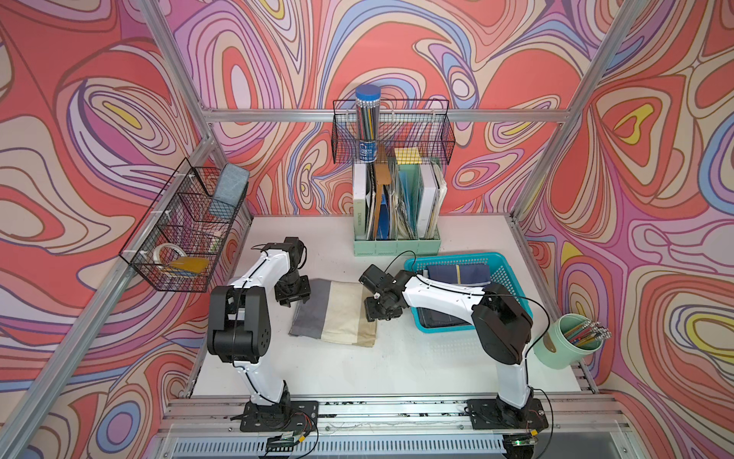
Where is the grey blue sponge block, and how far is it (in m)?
(233, 179), 0.822 m
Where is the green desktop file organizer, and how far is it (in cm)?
(397, 209), 94.8 cm
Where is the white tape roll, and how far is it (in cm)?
(156, 260), 66.4 cm
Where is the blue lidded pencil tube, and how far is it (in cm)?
(368, 96), 73.3 cm
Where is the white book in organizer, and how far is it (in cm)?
(430, 185), 95.3 cm
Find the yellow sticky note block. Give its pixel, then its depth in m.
(403, 155), 0.931 m
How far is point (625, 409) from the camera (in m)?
0.745
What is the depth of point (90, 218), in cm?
56.1
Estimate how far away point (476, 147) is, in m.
1.027
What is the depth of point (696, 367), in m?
0.574
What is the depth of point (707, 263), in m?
0.551
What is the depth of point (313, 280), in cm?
98.8
